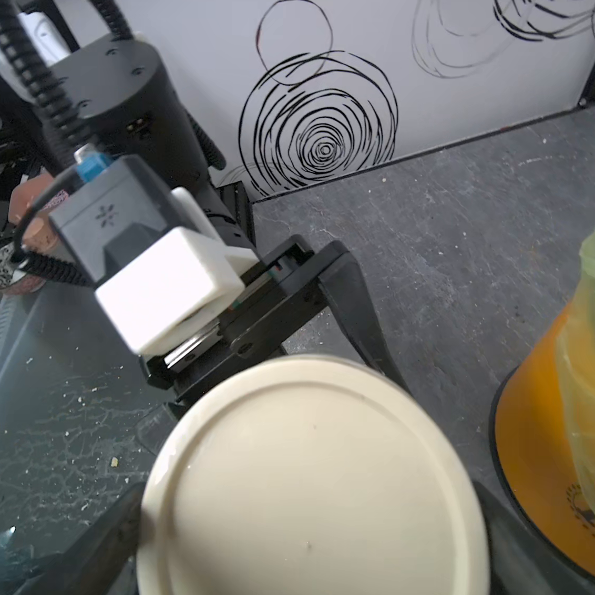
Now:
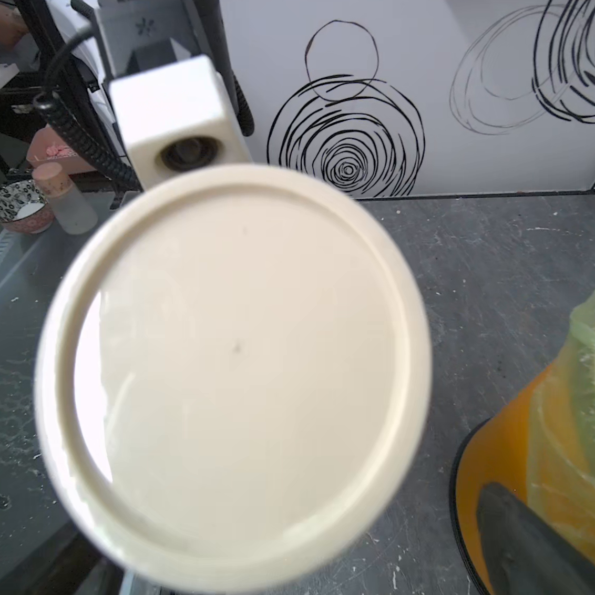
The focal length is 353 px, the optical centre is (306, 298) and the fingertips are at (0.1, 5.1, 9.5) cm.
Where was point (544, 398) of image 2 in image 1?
[568, 344]
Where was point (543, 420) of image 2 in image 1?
[571, 368]
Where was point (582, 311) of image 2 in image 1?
[591, 246]
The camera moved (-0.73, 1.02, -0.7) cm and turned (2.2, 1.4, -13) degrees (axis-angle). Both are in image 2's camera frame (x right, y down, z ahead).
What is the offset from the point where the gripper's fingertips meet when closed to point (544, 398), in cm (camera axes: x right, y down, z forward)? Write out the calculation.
Match in image 1: (568, 344)
Lens distortion: small, but non-square pixels can throw off triangulation
Depth ≈ 22.7 cm
Right of the camera ≈ 15.4 cm
Down from the camera ≈ 6.0 cm
Offset = (right, down, depth) - fingertips = (15.4, 6.0, 22.7) - (0.1, 5.1, 9.5) = (15.3, 0.9, 13.2) cm
Would the fingertips close on that exact spot? no
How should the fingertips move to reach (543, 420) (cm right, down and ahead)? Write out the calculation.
Match in image 1: (571, 368)
Lens distortion: small, but non-square pixels can throw off triangulation
Depth ≈ 21.7 cm
Right of the camera ≈ 14.6 cm
Down from the camera ≈ 7.0 cm
Offset = (right, down, depth) - fingertips = (14.6, 7.0, 21.7) - (0.1, 5.1, 9.5) = (14.5, 1.9, 12.2) cm
Would the fingertips close on that exact spot? no
